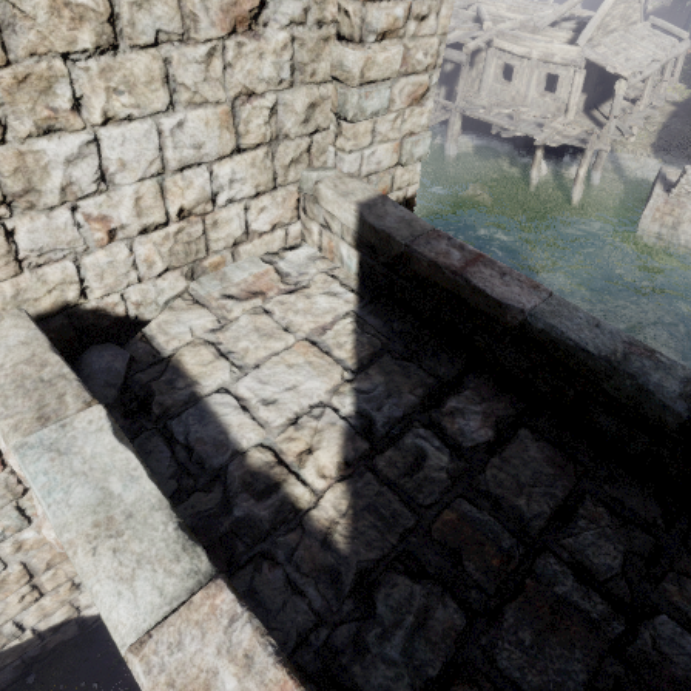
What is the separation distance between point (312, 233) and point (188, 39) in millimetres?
2252

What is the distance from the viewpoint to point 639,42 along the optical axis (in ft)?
77.2

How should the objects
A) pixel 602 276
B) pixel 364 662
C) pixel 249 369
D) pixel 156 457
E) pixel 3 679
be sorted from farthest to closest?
pixel 602 276 → pixel 3 679 → pixel 249 369 → pixel 156 457 → pixel 364 662

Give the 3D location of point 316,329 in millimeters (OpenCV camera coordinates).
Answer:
(-261, -162, 4539)

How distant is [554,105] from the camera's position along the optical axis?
77.0 feet

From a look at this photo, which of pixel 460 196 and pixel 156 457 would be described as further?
pixel 460 196

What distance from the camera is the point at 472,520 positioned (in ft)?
11.0

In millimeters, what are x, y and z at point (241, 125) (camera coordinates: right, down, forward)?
(-902, -1915, 4180)

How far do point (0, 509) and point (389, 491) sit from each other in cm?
393

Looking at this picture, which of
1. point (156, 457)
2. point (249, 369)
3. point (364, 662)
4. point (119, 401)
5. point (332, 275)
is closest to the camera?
point (364, 662)

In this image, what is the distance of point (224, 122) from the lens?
4.05 metres

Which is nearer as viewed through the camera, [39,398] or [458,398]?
[39,398]

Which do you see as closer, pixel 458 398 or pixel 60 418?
pixel 60 418

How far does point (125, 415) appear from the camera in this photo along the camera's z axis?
12.3 ft

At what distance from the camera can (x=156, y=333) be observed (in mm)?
4353

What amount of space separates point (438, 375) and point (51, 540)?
347 centimetres

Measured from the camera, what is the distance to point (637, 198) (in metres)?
22.8

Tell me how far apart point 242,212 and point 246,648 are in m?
3.73

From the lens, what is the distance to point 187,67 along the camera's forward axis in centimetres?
357

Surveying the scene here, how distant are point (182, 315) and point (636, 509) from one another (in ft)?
12.9

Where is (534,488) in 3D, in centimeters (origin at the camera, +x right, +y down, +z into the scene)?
(135, 100, 357)

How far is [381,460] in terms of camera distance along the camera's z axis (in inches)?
143

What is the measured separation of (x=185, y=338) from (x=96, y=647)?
5.47 meters
